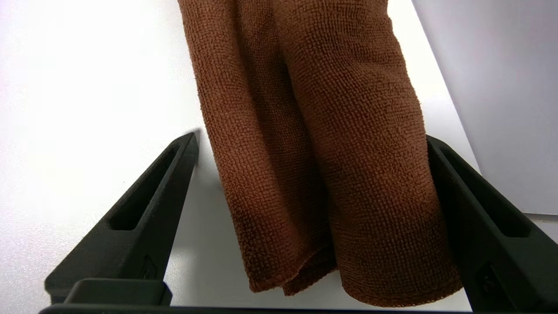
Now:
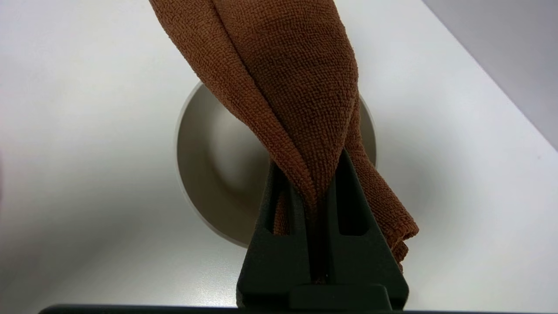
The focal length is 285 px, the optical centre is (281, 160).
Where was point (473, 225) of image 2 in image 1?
out of view
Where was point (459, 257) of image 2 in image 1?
out of view
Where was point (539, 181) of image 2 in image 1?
out of view
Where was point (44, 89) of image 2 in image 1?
out of view
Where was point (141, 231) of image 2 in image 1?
out of view
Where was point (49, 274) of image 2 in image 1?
out of view
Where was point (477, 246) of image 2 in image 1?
out of view
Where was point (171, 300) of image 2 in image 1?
out of view
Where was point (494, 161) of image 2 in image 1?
out of view
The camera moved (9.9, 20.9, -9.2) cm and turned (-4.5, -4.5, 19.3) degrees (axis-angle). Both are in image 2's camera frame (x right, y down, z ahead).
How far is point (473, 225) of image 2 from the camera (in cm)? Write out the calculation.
Same point in image 1: out of view, so can't triangulate
Estimated depth ≈ 24.7 cm
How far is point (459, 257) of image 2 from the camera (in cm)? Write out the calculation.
Same point in image 1: out of view, so can't triangulate
Estimated depth ≈ 24.0 cm
